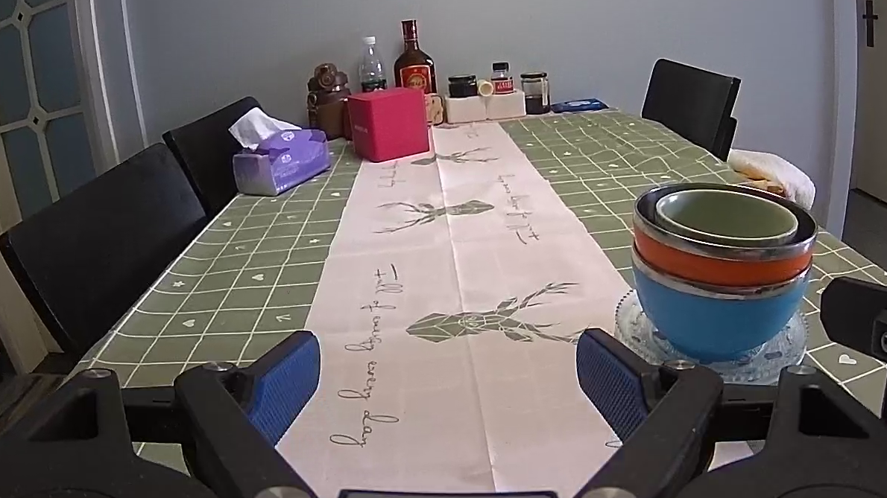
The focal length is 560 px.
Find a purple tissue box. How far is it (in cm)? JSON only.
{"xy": [285, 158], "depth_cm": 89.9}
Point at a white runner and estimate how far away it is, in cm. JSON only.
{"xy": [459, 289], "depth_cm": 52.7}
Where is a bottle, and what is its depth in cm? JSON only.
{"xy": [414, 68], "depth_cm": 129.8}
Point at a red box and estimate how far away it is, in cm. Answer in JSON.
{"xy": [389, 125], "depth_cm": 101.8}
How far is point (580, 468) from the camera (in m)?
0.294
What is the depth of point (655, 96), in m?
1.199
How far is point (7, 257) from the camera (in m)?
0.399
